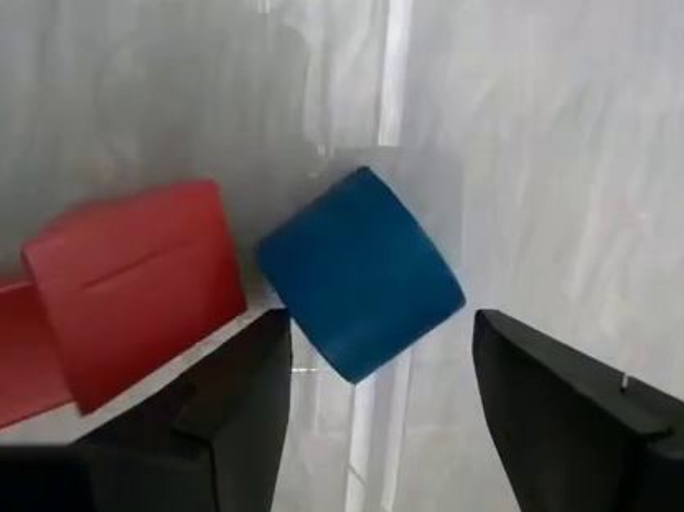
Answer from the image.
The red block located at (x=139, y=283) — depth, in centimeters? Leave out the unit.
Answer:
9.8
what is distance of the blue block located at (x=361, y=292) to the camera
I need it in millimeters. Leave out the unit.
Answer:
100
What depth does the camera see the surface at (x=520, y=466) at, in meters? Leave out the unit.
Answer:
0.088
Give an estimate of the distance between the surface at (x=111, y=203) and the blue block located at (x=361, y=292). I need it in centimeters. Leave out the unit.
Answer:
5.2
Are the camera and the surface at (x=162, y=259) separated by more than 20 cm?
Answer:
no
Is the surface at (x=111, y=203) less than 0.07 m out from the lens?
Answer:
no
